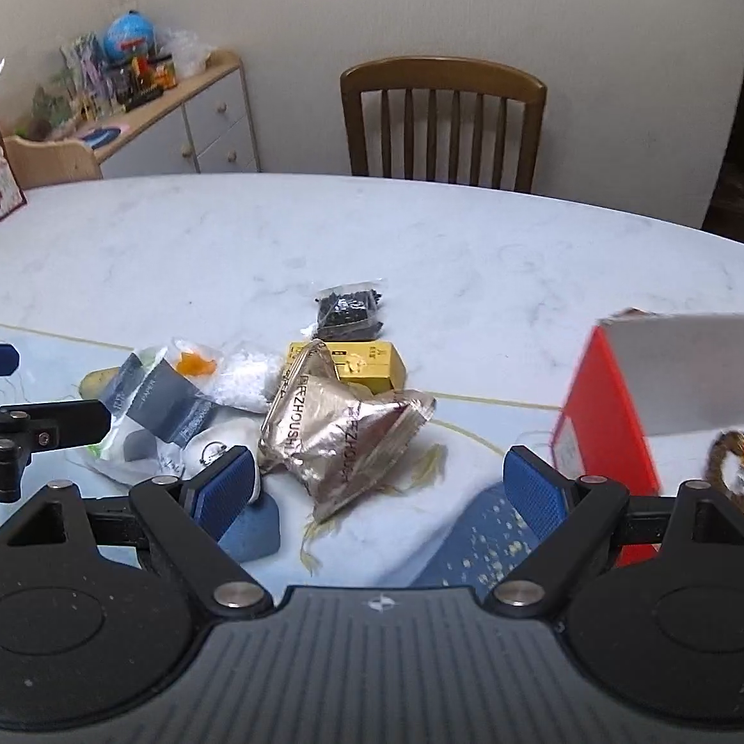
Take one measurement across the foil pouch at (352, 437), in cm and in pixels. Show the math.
Physical size ~ 7.6 cm
Endpoints: (296, 380), (387, 473)
Size in pixels = sqrt((387 - 296)**2 + (473 - 380)**2) = 130 px
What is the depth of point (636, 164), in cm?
105.3
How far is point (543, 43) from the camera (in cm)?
89.8
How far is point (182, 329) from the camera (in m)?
0.385
